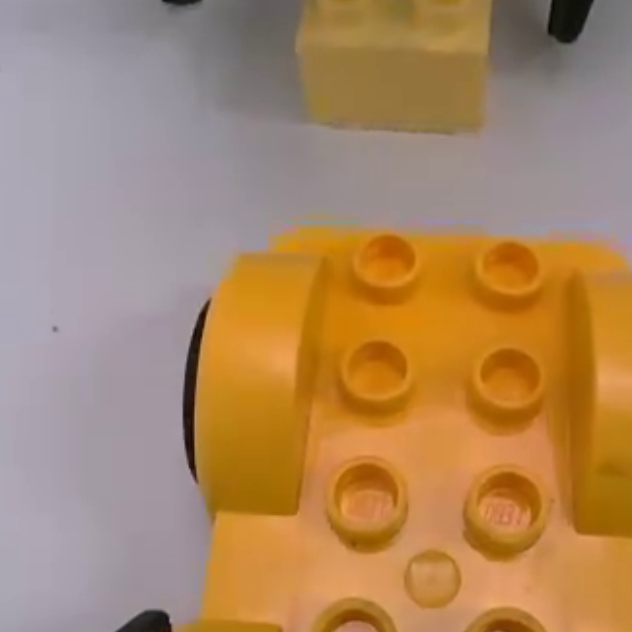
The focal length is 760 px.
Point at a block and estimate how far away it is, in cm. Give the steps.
Position in the image: (393, 74)
Edge pixels: (301, 15), (491, 25)
Size in the image = sqrt((491 - 301)^2 + (25 - 15)^2) = 190 px
Real size ≈ 3.2 cm
Depth = focal length * real size / size in the image = 760 * 3.2 / 190 = 12.8 cm
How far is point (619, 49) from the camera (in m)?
0.147
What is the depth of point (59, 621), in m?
0.104
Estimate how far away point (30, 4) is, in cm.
15.3
